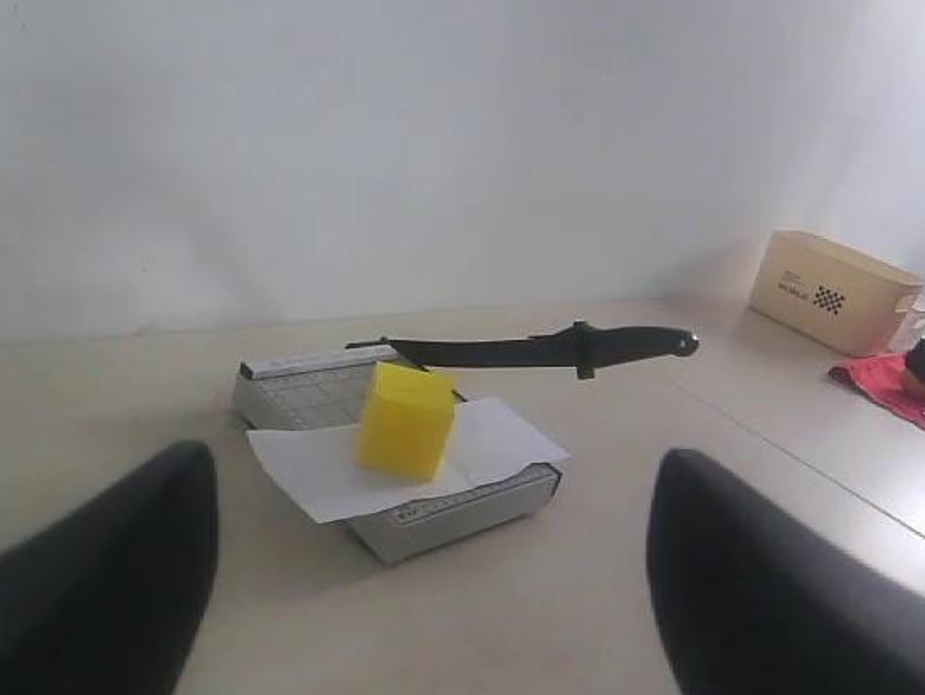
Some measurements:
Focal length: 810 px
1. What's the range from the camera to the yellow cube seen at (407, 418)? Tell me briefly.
Measured from the camera, the yellow cube seen at (407, 418) is 23.4 in away.
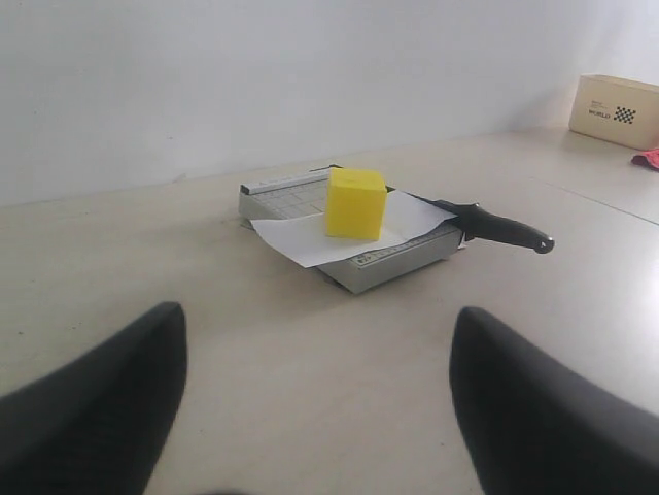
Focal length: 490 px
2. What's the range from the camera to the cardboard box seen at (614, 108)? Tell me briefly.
Measured from the camera, the cardboard box seen at (614, 108) is 50.3 in away.
